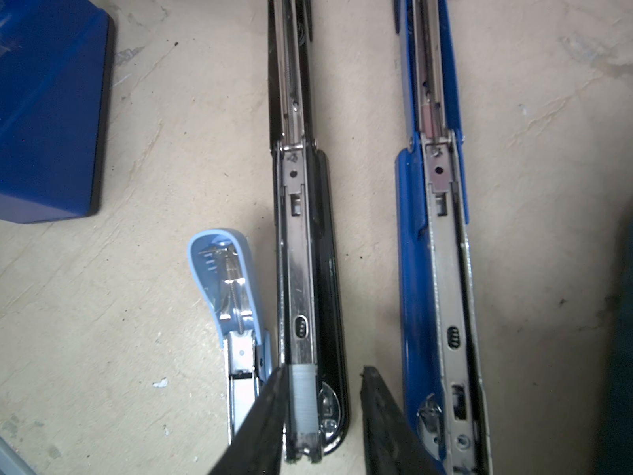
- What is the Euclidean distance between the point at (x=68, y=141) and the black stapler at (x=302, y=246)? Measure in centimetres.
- 16.6 cm.
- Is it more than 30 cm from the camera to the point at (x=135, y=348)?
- No.
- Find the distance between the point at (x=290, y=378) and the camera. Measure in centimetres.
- 11.8 cm.
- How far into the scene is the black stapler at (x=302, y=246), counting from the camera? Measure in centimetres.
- 13.0 cm.
